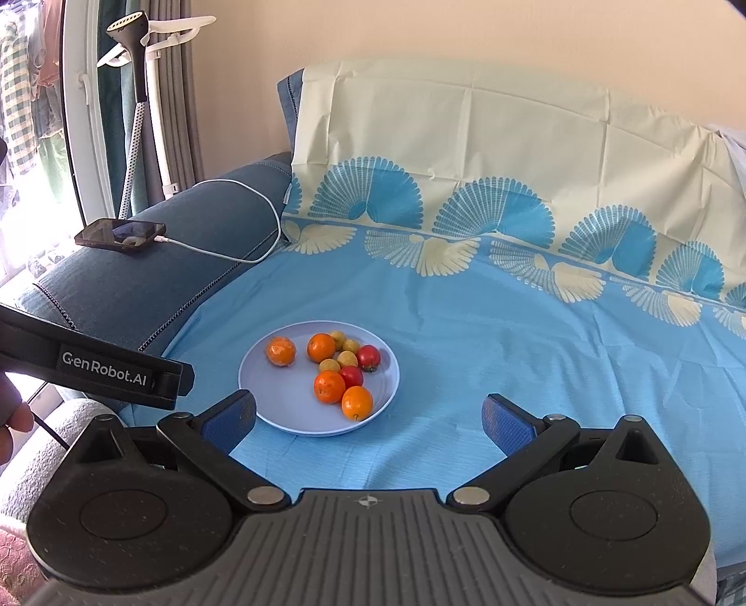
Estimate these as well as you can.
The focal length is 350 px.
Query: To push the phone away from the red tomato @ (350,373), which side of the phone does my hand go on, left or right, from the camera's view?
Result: Right
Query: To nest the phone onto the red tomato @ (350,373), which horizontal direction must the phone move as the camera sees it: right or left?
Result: Right
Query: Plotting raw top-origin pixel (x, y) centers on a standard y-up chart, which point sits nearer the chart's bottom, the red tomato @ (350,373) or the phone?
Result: The phone
